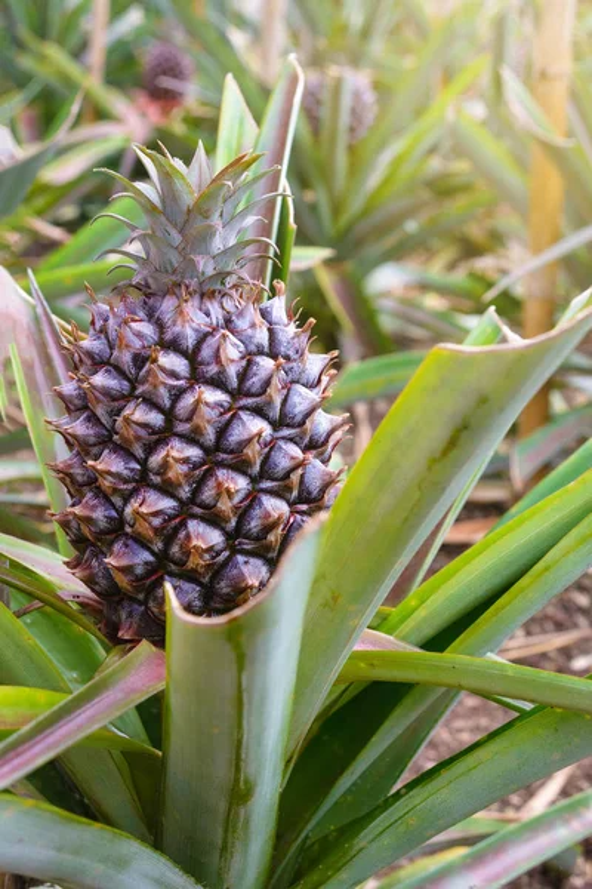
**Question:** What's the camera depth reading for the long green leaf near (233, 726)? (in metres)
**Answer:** around 0.535 metres

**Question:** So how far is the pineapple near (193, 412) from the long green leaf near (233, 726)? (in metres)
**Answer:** around 0.139 metres

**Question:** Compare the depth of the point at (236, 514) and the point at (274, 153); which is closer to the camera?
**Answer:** the point at (236, 514)

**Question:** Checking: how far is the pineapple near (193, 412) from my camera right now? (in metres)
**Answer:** around 0.592 metres

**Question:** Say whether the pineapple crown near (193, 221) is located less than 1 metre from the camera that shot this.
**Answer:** yes

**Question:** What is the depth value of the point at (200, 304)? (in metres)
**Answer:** around 0.613 metres

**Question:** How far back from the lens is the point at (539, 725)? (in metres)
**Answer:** around 0.599 metres

